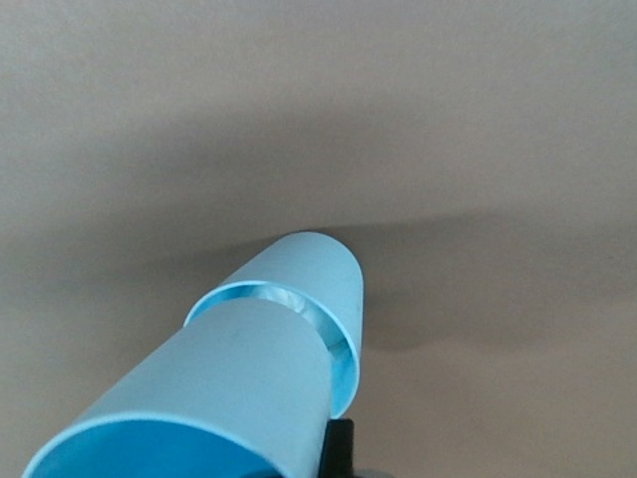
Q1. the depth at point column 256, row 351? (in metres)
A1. 0.142 metres.

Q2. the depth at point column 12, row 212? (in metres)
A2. 0.315 metres.

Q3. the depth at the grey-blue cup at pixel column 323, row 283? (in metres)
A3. 0.205 metres.

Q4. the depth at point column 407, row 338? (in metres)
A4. 0.290 metres.

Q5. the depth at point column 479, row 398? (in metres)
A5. 0.295 metres.

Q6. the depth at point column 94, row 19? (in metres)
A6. 0.261 metres.

